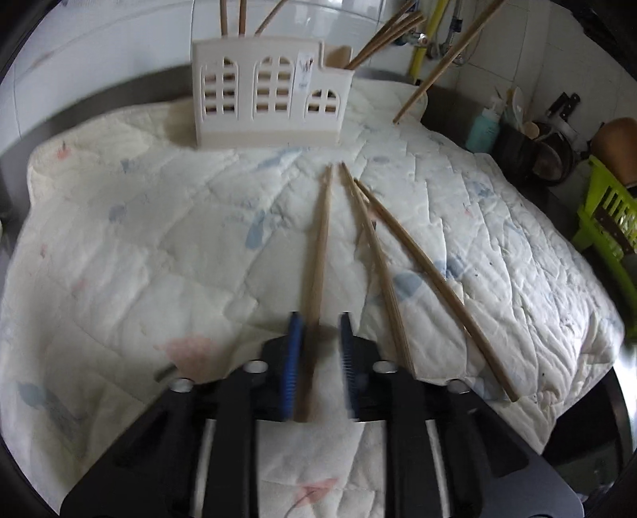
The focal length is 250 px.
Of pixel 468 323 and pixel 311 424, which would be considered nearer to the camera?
pixel 311 424

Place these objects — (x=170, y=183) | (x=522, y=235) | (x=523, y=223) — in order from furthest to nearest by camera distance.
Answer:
(x=523, y=223), (x=522, y=235), (x=170, y=183)

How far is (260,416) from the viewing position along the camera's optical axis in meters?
0.062

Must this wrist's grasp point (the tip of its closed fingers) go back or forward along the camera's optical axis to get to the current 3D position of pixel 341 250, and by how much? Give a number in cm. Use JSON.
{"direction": "forward", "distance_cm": 4.1}

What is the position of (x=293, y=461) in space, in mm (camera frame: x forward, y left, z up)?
(82, 12, -91)

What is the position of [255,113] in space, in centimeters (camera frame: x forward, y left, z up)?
(24.3, 7.6, 16.7)

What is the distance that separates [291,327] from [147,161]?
0.929 feet

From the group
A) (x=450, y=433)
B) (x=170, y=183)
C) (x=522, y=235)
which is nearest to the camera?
(x=450, y=433)

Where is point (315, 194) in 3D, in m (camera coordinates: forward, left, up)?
(0.216, 0.005, 0.057)

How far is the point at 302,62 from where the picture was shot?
207 millimetres

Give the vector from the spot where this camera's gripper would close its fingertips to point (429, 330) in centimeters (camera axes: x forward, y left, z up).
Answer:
(0.7, -6.7, -1.0)

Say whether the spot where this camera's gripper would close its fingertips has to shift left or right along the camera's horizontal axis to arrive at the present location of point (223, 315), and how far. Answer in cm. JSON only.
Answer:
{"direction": "left", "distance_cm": 5.4}

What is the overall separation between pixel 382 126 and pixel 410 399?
0.462m

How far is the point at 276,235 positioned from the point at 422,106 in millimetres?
518

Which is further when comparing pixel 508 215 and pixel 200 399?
pixel 508 215

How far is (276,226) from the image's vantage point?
0.589ft

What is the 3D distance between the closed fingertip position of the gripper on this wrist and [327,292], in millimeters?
22

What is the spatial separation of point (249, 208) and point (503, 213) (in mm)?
312

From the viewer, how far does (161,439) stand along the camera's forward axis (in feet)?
0.138

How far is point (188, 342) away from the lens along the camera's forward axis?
111mm

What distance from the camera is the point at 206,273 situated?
0.143 m

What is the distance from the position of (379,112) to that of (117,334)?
0.524 metres

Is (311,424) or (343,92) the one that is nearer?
(311,424)

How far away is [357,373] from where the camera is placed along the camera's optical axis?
0.075 metres

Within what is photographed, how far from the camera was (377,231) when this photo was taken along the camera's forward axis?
0.192 m

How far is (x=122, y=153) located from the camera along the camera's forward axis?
0.234 meters

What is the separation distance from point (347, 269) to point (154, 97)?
348 mm
